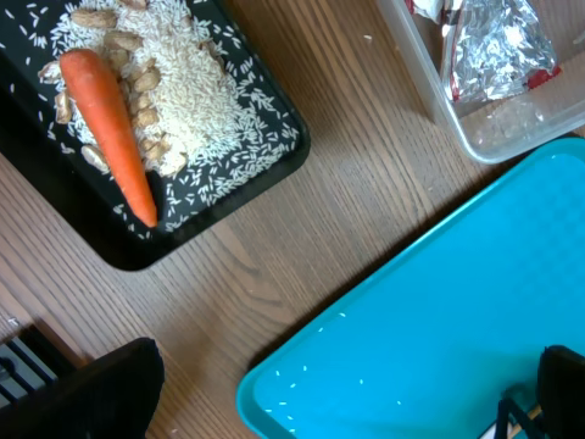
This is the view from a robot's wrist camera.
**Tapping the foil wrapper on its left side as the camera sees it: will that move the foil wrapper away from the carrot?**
yes

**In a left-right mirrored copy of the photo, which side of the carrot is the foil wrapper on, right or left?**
left

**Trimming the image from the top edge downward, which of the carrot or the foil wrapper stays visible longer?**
the carrot

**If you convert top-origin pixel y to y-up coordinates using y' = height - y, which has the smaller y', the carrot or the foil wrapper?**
the carrot

